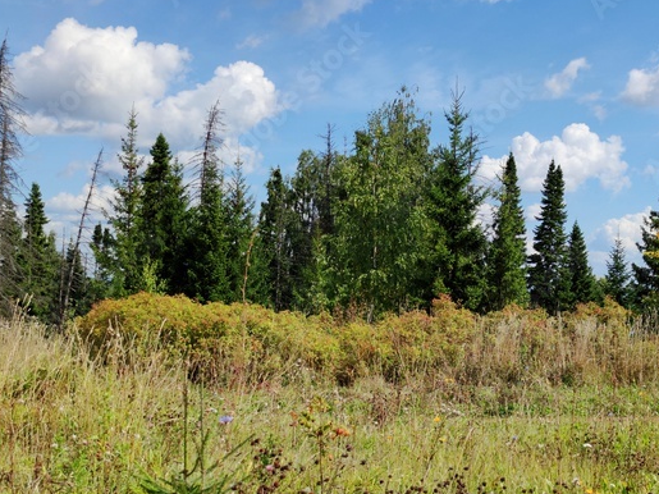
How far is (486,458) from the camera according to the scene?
5.08m

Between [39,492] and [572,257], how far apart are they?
40933 mm

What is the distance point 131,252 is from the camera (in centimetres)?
2822

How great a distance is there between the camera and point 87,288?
32.8 meters

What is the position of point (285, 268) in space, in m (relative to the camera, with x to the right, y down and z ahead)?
(-2.13, 1.09, 34.97)

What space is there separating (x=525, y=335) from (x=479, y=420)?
4.50 m

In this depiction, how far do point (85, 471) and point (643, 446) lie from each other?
4217 mm

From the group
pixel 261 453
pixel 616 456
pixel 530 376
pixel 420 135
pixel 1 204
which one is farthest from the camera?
pixel 420 135

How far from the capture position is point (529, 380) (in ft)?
30.5

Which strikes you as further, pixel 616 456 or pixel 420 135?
pixel 420 135

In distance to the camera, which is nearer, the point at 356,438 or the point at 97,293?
the point at 356,438

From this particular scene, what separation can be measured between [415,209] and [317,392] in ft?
47.3

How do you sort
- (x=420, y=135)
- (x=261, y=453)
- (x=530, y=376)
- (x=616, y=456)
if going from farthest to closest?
(x=420, y=135), (x=530, y=376), (x=616, y=456), (x=261, y=453)

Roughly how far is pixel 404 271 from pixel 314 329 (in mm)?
9978

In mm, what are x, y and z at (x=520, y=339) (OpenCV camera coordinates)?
(3084, 1497, 10955)

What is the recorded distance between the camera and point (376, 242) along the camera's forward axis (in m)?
21.7

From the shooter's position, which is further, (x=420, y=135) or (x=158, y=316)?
(x=420, y=135)

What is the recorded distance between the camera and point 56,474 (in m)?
3.97

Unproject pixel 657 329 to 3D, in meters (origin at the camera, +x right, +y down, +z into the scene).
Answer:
(5.36, 1.35, 10.97)

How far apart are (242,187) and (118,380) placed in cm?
2222

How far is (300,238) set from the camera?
1411 inches

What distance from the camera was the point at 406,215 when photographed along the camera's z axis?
21.8 metres

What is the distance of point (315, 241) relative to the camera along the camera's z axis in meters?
23.6
